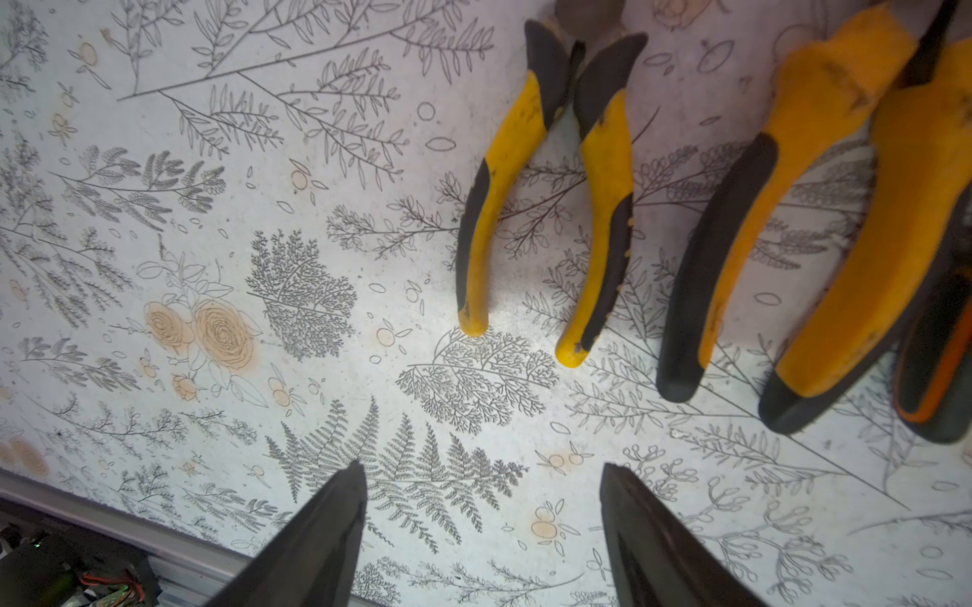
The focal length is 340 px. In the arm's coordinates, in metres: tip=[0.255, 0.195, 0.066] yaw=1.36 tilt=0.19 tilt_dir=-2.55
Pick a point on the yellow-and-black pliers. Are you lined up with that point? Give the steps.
Yellow-and-black pliers: pixel (838, 74)
Spot straight below the gripper: (498, 372)
Error right in the picture ≈ 0.081 m
Error up in the picture ≈ 0.099 m
Picture right, in the arm's axes = (cos(yaw), sin(yaw)) = (cos(1.36), sin(1.36)) = (0.209, 0.978)
Picture up, in the arm's axes = (-sin(yaw), cos(yaw)) = (-0.978, 0.209)
Move = error right * picture right + error up * picture up = 0.081 * (0.209, 0.978) + 0.099 * (-0.978, 0.209) = (-0.080, 0.100) m
New position = tip + move = (0.255, 0.195) + (-0.080, 0.100) = (0.175, 0.295) m
Length of the move = sqrt((-0.080)^2 + 0.100^2) = 0.128 m
Lined up (within 0.02 m)? 0.128 >= 0.02, so no
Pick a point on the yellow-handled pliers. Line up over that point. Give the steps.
Yellow-handled pliers: pixel (552, 64)
Spot straight below the gripper: (498, 372)
Error right in the picture ≈ 0.015 m
Error up in the picture ≈ 0.107 m
Picture right, in the arm's axes = (cos(yaw), sin(yaw)) = (cos(1.36), sin(1.36)) = (0.209, 0.978)
Picture up, in the arm's axes = (-sin(yaw), cos(yaw)) = (-0.978, 0.209)
Move = error right * picture right + error up * picture up = 0.015 * (0.209, 0.978) + 0.107 * (-0.978, 0.209) = (-0.102, 0.037) m
New position = tip + move = (0.255, 0.195) + (-0.102, 0.037) = (0.153, 0.232) m
Length of the move = sqrt((-0.102)^2 + 0.037^2) = 0.109 m
Lined up to begin with (within 0.02 m)? 0.109 >= 0.02, so no
